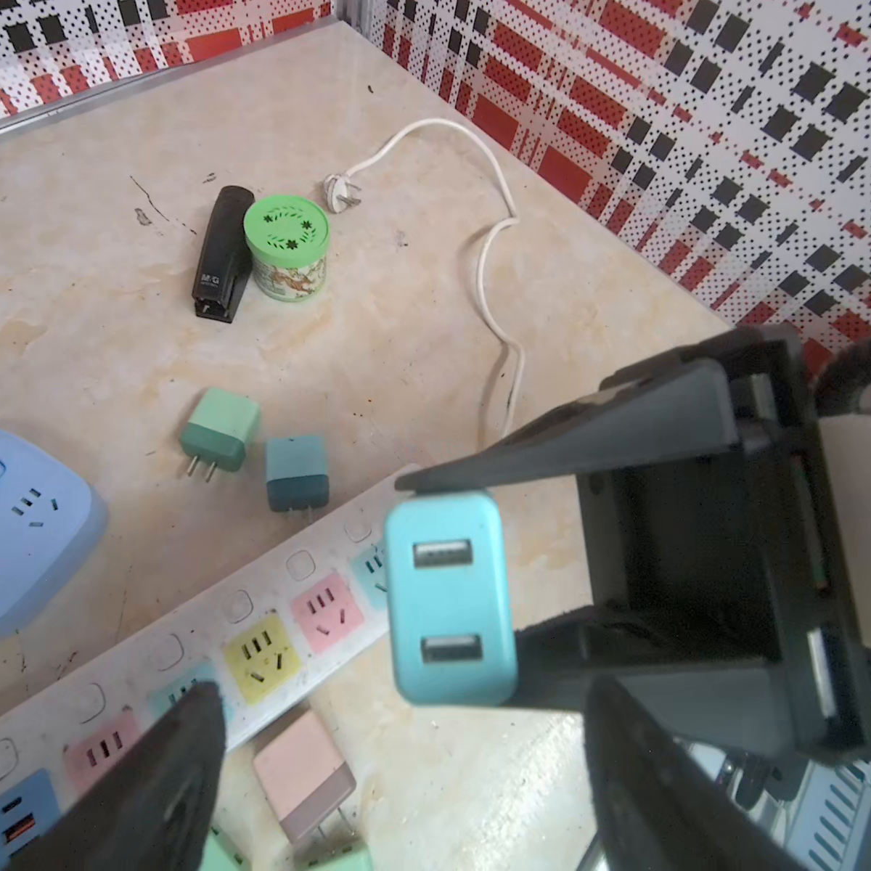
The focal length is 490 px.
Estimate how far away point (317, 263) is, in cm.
40.6
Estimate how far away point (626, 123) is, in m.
0.534
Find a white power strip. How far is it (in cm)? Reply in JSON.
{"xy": [285, 621], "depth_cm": 29.0}
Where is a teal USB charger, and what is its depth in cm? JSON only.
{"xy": [445, 539], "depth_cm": 10.2}
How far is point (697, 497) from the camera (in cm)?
13.2
